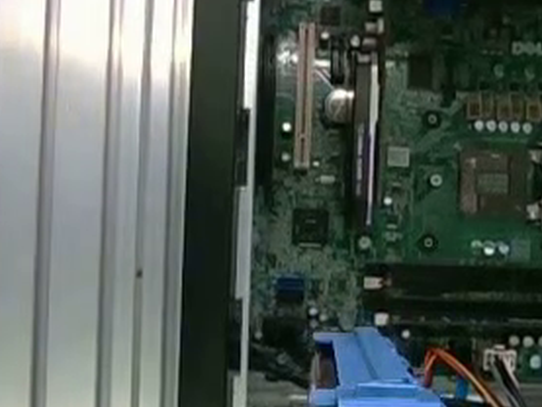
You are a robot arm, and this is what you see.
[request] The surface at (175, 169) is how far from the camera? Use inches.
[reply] 19.4 inches
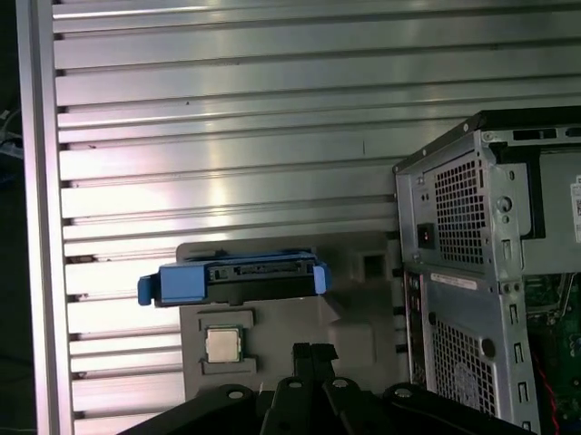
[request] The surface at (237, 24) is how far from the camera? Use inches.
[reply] 15.3 inches
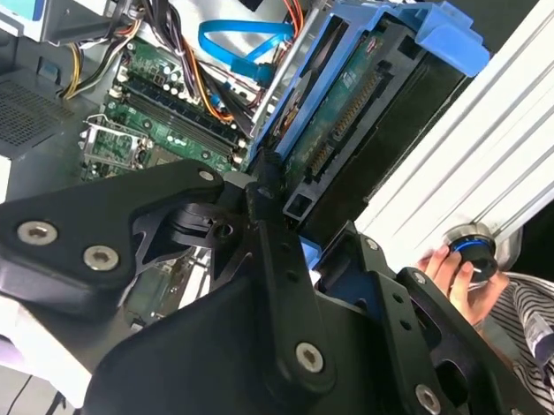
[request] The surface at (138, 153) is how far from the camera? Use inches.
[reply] 16.5 inches
